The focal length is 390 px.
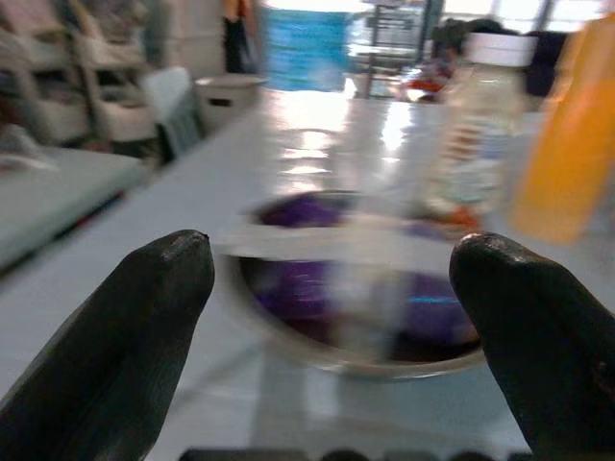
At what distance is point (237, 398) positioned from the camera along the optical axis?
169 millimetres

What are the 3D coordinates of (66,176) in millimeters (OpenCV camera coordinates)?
(-594, -130, 932)

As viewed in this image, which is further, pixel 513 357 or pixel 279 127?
pixel 279 127

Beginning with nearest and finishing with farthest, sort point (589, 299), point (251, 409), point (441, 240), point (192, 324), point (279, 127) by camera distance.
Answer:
point (589, 299) < point (192, 324) < point (251, 409) < point (441, 240) < point (279, 127)

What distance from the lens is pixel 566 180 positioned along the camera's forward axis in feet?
0.934

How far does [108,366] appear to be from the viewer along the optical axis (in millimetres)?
56

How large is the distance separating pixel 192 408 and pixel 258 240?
0.093 m

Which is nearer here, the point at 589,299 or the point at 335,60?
the point at 589,299

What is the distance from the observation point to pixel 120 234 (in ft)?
0.941

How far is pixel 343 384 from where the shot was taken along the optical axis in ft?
0.580

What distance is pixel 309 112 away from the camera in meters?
0.285

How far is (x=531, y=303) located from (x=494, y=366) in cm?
2.1

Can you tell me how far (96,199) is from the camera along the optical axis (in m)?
0.891

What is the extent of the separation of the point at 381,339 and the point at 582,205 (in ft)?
0.698

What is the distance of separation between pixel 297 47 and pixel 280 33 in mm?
16

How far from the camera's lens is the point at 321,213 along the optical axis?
0.822 feet

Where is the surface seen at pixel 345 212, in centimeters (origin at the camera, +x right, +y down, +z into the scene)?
(2.2, -1.1, 25.3)

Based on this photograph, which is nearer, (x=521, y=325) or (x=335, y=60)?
(x=521, y=325)

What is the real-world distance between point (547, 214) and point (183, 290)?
0.306 metres

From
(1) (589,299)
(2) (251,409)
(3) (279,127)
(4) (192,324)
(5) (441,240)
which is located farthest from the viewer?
(3) (279,127)

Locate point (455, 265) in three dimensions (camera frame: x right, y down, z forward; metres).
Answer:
(0.036, 0.009, 0.098)

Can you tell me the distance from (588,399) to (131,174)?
1090mm

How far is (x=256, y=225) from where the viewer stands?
0.237 metres
